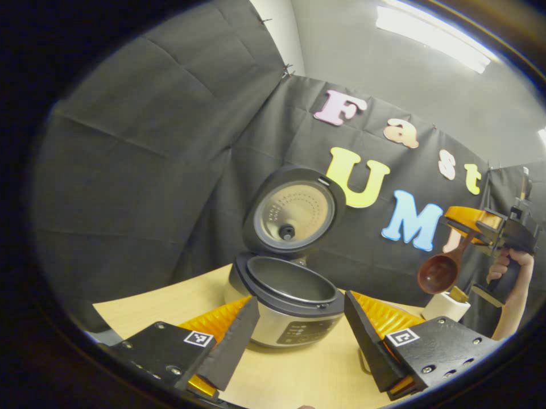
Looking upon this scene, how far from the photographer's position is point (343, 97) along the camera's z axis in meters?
1.055

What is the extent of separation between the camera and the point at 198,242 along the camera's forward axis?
886mm

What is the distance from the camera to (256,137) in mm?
982

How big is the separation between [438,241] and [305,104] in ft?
4.415

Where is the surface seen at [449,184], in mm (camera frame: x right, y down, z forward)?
(1161, -164, 777)

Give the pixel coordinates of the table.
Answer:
(301,374)

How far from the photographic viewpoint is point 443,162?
811mm

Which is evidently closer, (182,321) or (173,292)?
(182,321)

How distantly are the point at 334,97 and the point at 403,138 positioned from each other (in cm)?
59.7

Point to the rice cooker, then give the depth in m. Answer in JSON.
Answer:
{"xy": [287, 295], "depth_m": 0.247}

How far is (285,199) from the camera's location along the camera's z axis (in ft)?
1.335

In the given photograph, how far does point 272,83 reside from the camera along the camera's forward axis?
3.482 feet

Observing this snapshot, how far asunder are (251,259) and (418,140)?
4.384ft

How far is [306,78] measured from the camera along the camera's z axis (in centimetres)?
112.8

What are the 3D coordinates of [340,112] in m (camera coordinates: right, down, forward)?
(0.430, -0.721, 1.023)

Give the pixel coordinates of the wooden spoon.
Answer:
[438,274]

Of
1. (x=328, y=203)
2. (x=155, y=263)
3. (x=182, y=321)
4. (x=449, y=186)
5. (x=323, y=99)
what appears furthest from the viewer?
(x=323, y=99)

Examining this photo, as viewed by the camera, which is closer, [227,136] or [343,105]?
[227,136]

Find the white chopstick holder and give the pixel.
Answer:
[446,305]

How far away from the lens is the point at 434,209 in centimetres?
77.1

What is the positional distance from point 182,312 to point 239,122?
1.009 meters
